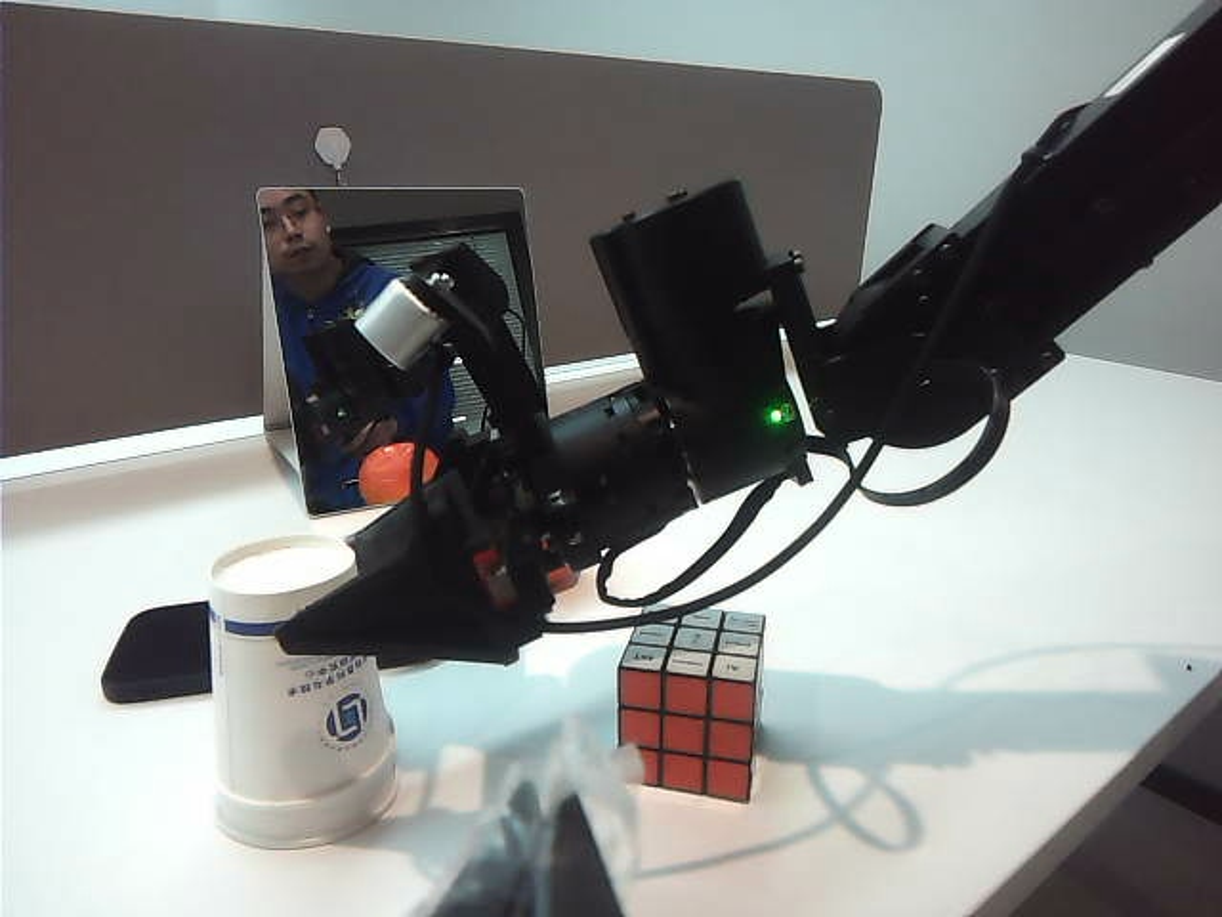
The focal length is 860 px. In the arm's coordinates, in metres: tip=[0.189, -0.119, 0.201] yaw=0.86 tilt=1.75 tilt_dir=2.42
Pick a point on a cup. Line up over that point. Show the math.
Cup: at (302, 698)
Going straight down, the gripper lands: below the picture
Offset right in the picture ≈ -0.117 m
Offset up in the picture ≈ 0.202 m
Picture right, in the arm's axes = (cos(yaw), sin(yaw)) = (cos(0.86), sin(0.86)) = (0.652, 0.758)
Picture up, in the arm's axes = (-sin(yaw), cos(yaw)) = (-0.758, 0.652)
Move = offset right * picture right + offset up * picture up = -0.117 * (0.652, 0.758) + 0.202 * (-0.758, 0.652) = (-0.229, 0.043) m
New position = tip + move = (0.189, -0.119) + (-0.229, 0.043) = (-0.040, -0.076) m
Distance to move = sqrt((-0.229)^2 + 0.043^2) = 0.233 m
Already lined up (within 0.02 m)? 0.233 >= 0.02, so no
